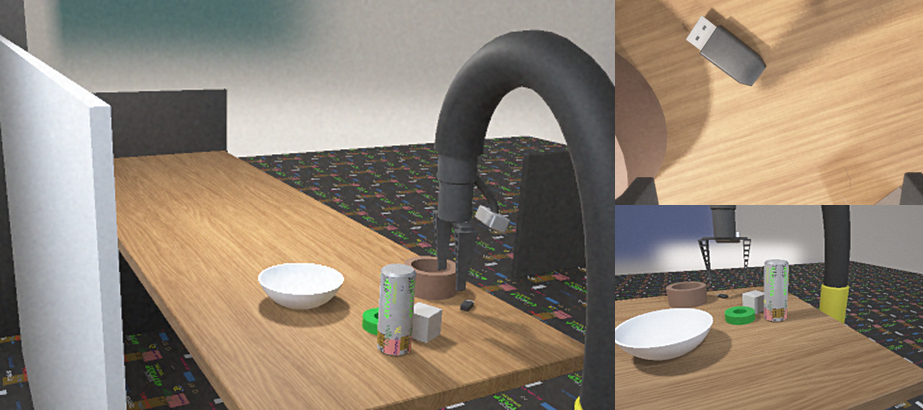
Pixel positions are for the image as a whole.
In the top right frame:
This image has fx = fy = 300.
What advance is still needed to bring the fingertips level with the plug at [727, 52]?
5.7 cm.
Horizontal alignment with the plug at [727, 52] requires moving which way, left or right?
Looks like left.
